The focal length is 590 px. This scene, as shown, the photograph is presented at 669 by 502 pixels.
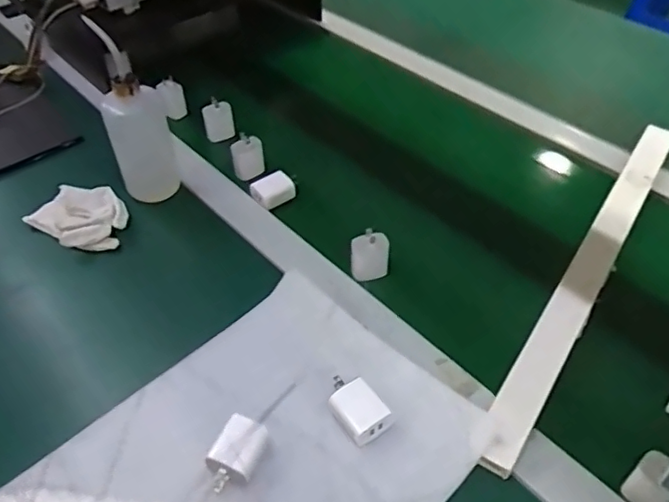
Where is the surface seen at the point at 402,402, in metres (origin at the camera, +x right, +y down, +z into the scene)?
(0.060, 0.134, 0.524)

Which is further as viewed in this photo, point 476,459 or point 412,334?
point 412,334

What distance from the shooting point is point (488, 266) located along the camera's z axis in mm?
796

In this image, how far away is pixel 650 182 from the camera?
2.506ft

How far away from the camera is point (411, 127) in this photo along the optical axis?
3.545 ft

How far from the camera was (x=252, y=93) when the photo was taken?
100.7 cm

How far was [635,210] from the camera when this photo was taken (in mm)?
725

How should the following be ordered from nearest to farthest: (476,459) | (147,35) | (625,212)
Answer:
(476,459) → (625,212) → (147,35)

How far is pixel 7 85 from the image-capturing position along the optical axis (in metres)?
0.936

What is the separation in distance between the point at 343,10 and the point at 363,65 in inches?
15.07

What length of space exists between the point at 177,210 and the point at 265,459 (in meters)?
0.356

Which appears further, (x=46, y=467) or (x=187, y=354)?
(x=187, y=354)

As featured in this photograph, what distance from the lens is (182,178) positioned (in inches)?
30.88

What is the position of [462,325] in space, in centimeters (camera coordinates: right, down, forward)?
(17.2, 10.0, 80.0)

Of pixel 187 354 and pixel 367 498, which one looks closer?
pixel 367 498

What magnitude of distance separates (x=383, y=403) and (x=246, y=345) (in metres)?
0.150

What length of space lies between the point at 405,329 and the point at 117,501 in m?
0.310

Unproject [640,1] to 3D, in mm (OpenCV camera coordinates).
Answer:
(1182, -965, 2320)

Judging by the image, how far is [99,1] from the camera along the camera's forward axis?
87.3cm

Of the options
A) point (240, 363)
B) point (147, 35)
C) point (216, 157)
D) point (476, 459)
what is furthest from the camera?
point (147, 35)

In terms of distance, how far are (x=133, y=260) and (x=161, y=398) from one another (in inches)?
8.03

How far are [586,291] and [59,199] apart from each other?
638 millimetres

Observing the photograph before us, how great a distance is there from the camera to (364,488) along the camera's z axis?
0.510m
